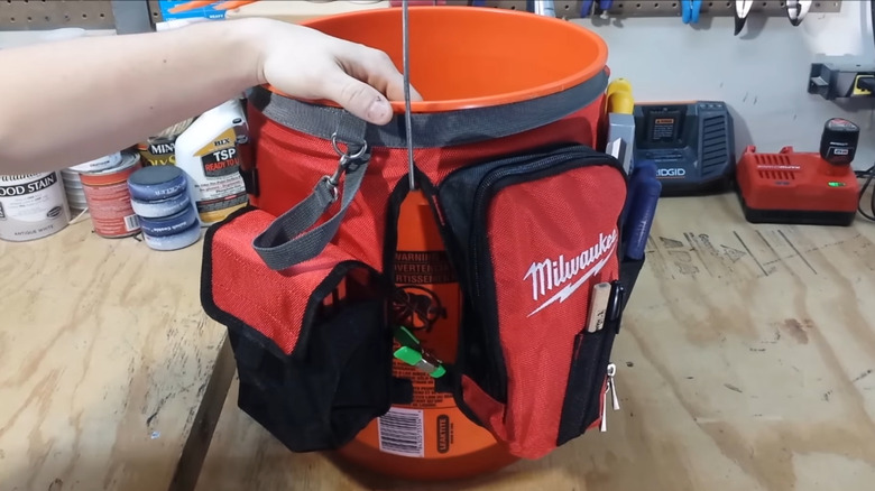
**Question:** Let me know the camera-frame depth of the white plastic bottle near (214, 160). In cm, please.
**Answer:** about 144.2 cm

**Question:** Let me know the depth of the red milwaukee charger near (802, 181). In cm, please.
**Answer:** about 145.5 cm

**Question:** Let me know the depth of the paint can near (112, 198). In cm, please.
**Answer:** about 143.7 cm

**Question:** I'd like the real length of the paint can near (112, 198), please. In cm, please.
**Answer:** about 11.4 cm

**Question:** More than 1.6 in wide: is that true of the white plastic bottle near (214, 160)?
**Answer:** yes

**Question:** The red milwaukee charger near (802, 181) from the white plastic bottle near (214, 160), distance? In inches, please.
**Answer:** about 31.0 in

